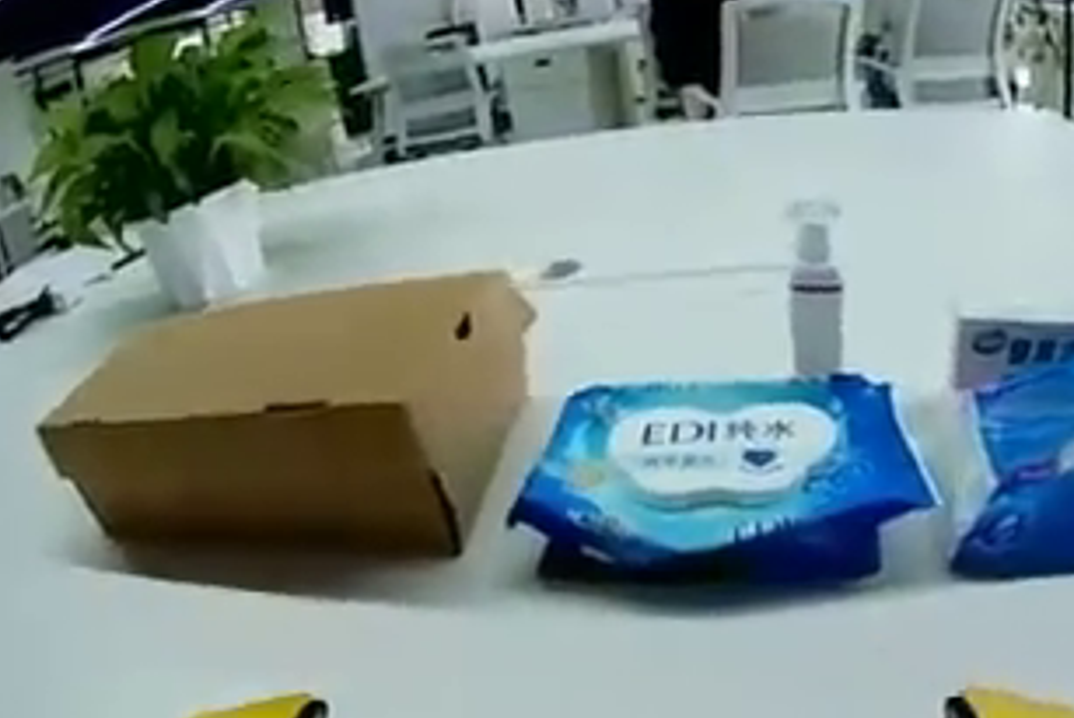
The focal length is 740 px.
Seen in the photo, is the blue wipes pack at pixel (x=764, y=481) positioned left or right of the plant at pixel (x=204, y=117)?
Right
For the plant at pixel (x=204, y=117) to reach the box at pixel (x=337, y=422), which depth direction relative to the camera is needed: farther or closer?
Closer
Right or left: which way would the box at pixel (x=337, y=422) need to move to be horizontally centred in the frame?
Right
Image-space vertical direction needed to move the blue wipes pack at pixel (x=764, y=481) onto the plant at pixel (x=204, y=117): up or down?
Up
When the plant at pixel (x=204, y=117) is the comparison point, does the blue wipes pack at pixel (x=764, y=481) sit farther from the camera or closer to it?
Closer
